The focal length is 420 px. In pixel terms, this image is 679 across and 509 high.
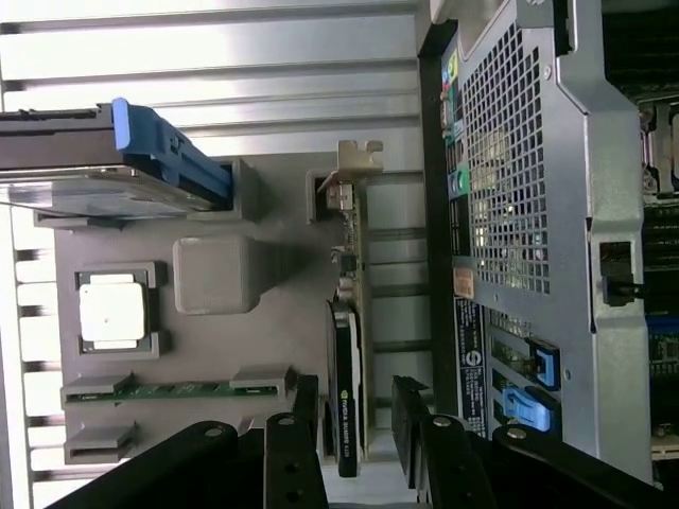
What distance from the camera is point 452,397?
28.2cm

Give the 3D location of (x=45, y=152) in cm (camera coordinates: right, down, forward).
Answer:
(-9.8, -3.6, 13.8)

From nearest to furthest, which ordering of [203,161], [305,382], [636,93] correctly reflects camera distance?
[305,382], [203,161], [636,93]

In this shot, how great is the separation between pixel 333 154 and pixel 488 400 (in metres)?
0.197

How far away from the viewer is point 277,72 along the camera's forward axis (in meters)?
0.293

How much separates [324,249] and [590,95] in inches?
7.43

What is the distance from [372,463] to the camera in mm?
302

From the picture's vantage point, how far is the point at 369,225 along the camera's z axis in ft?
0.972

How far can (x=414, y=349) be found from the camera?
297mm

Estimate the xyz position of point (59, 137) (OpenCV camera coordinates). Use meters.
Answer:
(-0.093, -0.041, 0.138)

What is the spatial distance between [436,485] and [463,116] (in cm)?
21.1

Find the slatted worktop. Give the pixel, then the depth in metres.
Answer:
(211, 63), 0.293 metres

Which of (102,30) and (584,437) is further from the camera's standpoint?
(102,30)

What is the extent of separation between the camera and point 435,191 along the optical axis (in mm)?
277

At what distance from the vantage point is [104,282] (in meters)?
0.275

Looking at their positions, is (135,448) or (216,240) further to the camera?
(135,448)

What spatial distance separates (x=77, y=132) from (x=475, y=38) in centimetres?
19.1

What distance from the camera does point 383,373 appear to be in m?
0.300
